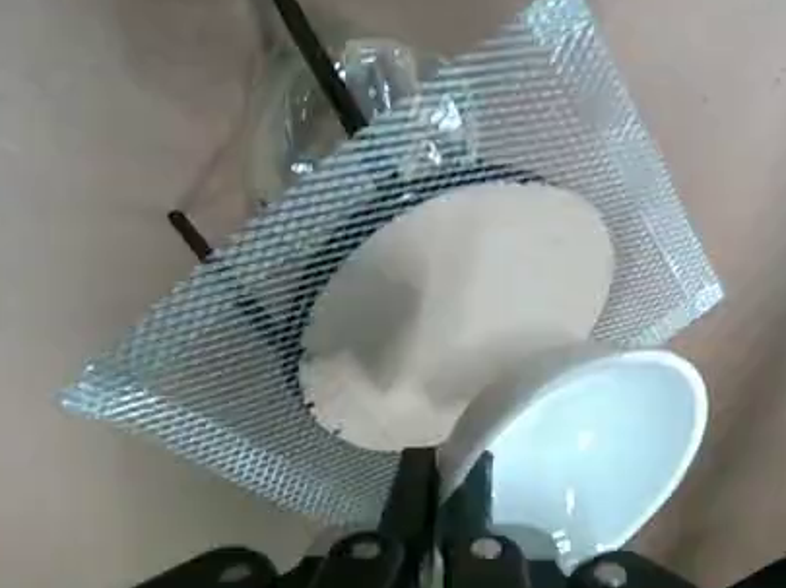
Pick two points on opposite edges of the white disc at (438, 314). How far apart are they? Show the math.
Real span ≈ 8.2 cm
Endpoints: (309, 406), (593, 206)
Span in pixels = √((593 - 309)² + (406 - 206)²) = 347 px
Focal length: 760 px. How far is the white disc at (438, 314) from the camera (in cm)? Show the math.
Distance = focal length · real span / span in pixels = 760 · 8.2 / 347 = 18.0 cm
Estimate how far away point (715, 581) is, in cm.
83.8
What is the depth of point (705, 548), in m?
0.755
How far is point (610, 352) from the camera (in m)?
0.147
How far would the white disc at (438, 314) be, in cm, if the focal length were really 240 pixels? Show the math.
Distance = focal length · real span / span in pixels = 240 · 8.2 / 347 = 5.7 cm
